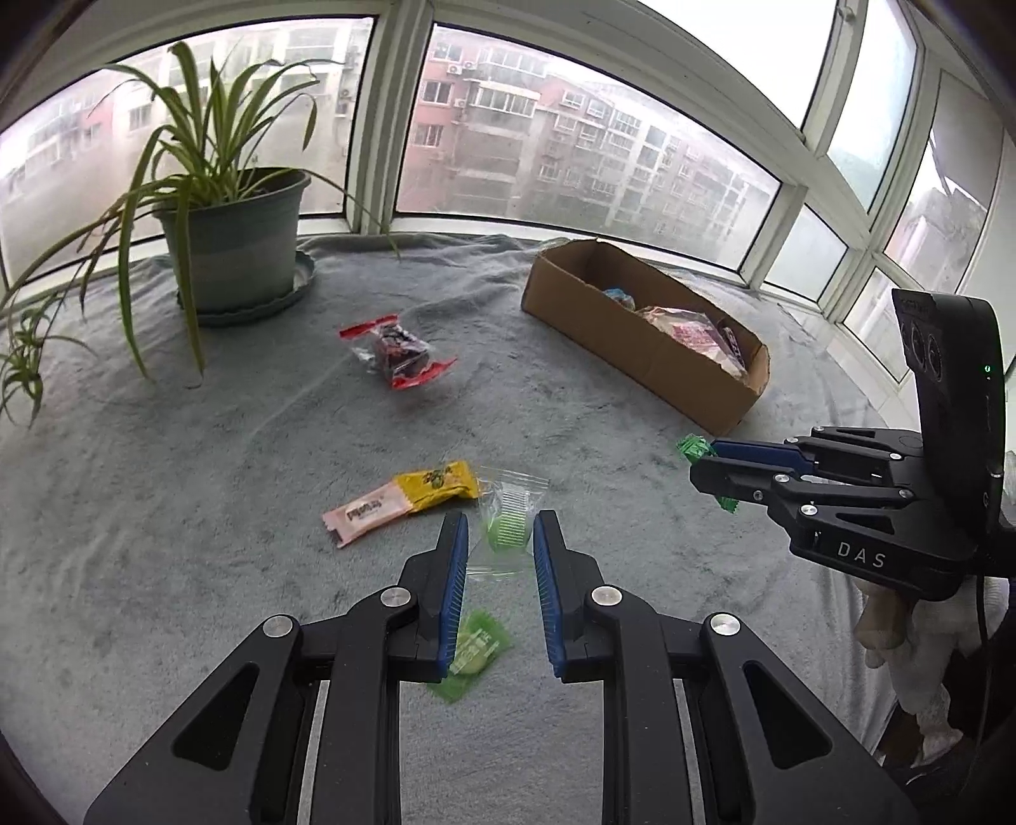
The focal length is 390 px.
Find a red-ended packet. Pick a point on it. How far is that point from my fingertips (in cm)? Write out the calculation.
Where the fingertips would meet: pixel (499, 523), depth ≈ 13.1 cm
Red-ended packet: pixel (389, 350), depth ≈ 25.9 cm
Ahead = object depth - fingertip depth = 25.9 - 13.1 = 12.8 cm
Right of the fingertips ≈ -7.6 cm
Down from the fingertips ≈ -8.4 cm
Distance = sqrt(ahead^2 + right^2 + down^2) = sqrt(12.8^2 + (-7.6)^2 + (-8.4)^2) = 17.1 cm
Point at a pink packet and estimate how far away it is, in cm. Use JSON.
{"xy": [382, 505], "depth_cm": 20.1}
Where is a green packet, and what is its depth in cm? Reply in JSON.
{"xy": [481, 640], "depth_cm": 16.4}
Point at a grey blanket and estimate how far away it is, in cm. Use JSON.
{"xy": [213, 531], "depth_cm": 16.3}
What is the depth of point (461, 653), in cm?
15.7
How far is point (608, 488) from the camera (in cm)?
25.3
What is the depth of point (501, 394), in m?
0.293
